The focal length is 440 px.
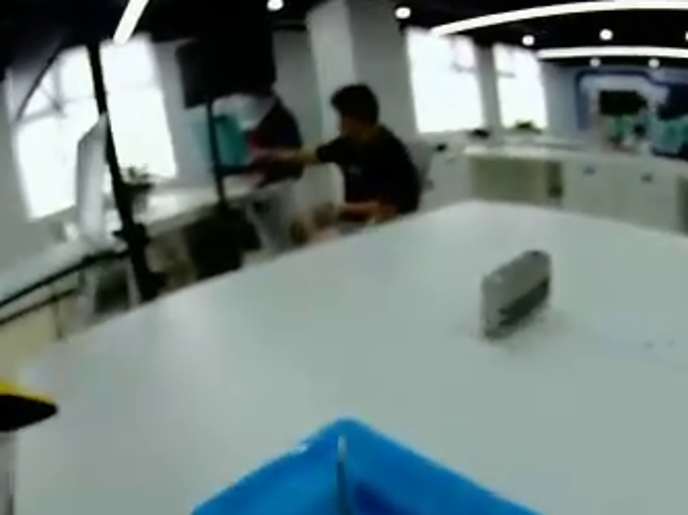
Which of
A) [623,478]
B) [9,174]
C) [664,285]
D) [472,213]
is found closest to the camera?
[623,478]

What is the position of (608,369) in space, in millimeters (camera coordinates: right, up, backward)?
(256, -99, -355)

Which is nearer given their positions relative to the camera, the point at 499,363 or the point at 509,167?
the point at 499,363

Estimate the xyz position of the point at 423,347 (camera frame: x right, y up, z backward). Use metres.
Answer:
(0.085, -0.095, -0.453)

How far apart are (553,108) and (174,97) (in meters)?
5.234

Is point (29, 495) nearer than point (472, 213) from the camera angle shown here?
Yes

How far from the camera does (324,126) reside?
4173 mm

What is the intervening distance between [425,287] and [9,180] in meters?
4.029

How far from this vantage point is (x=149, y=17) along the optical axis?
11.383 ft

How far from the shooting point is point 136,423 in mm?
372

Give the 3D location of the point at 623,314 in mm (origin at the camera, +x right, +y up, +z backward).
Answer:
(344, -57, -457)

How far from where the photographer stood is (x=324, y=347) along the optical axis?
48.2 cm

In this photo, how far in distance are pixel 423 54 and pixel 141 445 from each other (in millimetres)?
5532

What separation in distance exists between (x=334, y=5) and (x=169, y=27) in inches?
63.15

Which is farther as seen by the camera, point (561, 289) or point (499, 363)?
point (561, 289)

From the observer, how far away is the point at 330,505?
0.253 metres

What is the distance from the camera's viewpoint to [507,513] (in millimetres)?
175

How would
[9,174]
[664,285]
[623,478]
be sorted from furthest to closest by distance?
[9,174] → [664,285] → [623,478]

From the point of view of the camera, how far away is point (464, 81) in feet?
17.753

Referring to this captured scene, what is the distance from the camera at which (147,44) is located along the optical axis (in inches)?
140.63

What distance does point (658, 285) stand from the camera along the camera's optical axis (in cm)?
52.1

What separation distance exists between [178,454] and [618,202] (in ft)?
8.371

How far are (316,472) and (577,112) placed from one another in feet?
22.169
